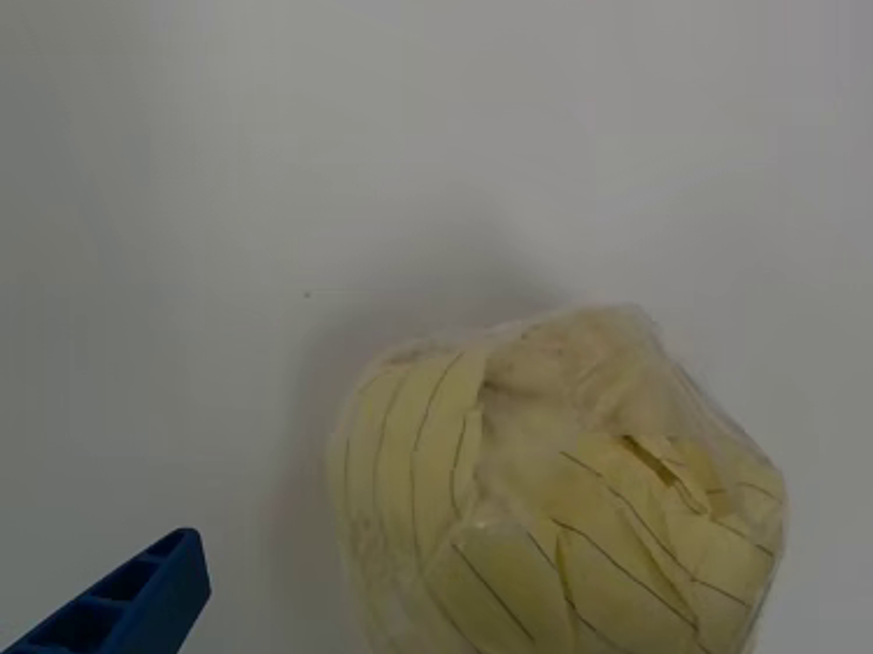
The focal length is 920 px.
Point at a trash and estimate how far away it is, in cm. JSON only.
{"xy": [562, 559], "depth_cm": 10.9}
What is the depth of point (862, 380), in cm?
19.2
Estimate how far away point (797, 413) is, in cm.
18.5
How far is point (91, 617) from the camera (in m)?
0.117
